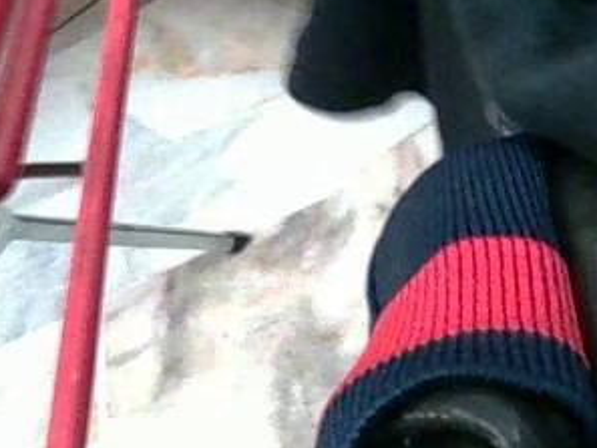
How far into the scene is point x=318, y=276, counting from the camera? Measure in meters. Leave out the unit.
0.966
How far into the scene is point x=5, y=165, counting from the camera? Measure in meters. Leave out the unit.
0.169
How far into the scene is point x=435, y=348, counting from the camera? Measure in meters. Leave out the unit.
0.057
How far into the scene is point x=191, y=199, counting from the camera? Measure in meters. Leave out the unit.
1.094
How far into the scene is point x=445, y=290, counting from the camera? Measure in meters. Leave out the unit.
0.062
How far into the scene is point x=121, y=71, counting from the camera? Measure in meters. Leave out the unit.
0.205
